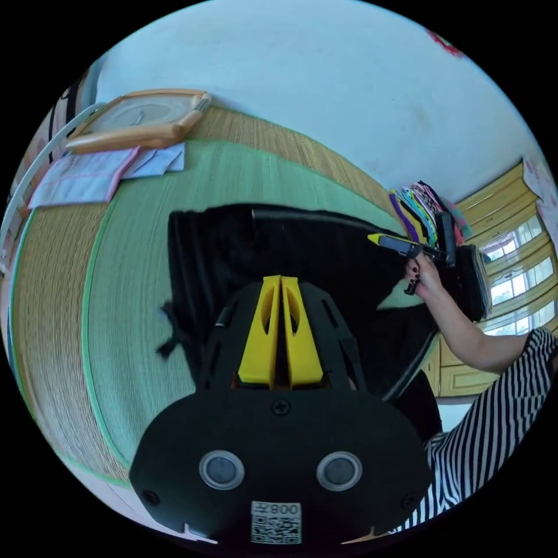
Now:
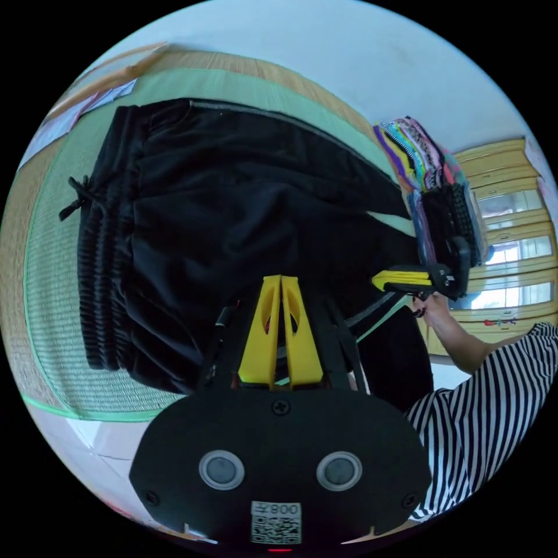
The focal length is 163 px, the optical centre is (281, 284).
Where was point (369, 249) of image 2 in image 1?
[394, 340]
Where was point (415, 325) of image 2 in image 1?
[427, 387]
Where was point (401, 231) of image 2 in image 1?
[417, 305]
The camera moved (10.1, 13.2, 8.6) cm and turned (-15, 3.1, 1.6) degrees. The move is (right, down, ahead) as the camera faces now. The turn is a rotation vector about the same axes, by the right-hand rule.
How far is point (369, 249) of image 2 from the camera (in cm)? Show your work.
In image 1: (394, 340)
Lens distortion: too large to triangulate
Estimated depth ≈ 36.2 cm
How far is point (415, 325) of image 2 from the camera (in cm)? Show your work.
In image 1: (427, 387)
Lens distortion: too large to triangulate
Estimated depth ≈ 45.3 cm
